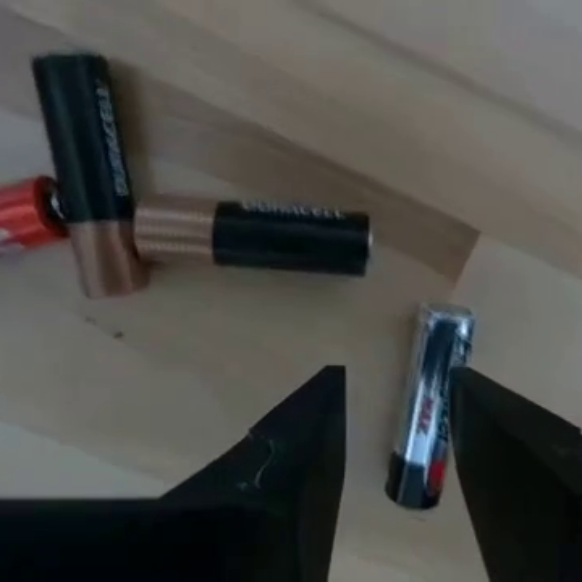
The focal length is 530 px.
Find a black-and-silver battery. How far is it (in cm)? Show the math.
Location: (417, 466)
Opposite edges: (410, 508), (449, 307)
Apparent size = √((449 − 410)² + (508 − 307)²) = 205 px
Real size ≈ 4.9 cm
Depth = focal length × real size / apparent size = 530 × 4.9 / 205 = 12.7 cm
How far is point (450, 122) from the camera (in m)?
0.113
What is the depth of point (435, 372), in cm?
11.9
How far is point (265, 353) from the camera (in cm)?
12.5
